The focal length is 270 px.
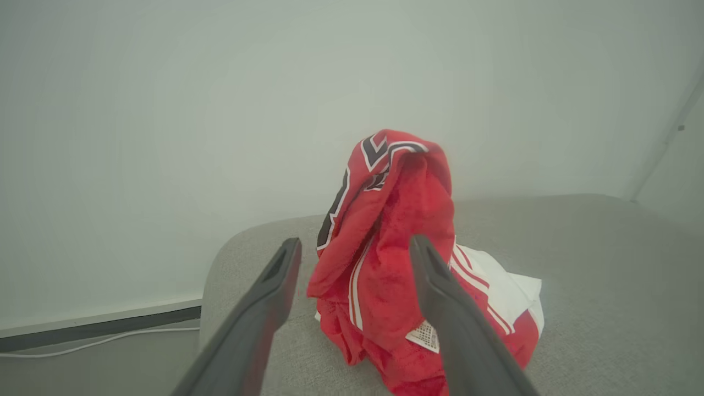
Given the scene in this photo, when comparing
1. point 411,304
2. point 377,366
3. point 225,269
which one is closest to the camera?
point 411,304

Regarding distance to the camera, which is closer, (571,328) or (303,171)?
(571,328)

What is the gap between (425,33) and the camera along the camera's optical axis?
503mm

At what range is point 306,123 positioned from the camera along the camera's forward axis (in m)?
0.526

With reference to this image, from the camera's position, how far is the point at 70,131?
406 millimetres

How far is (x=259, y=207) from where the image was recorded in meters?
0.592

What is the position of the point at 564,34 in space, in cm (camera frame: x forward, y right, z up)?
(60.6, 50.9, 43.0)

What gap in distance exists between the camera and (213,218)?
0.569 m

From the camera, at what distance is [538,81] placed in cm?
65.5

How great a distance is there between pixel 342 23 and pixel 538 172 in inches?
30.40

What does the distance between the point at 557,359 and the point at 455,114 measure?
21.45 inches

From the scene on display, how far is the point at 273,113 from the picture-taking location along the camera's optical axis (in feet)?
1.625

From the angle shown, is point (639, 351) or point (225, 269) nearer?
point (639, 351)

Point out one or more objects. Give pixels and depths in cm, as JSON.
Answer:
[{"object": "grey seat", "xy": [578, 264], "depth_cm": 34.6}, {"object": "clothing", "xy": [384, 220], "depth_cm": 16.5}]

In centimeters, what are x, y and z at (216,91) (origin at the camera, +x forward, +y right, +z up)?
(44.8, -21.9, 20.9)

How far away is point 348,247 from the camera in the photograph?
0.183 meters

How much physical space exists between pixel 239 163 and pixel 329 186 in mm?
196

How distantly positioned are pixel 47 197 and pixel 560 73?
1126 millimetres
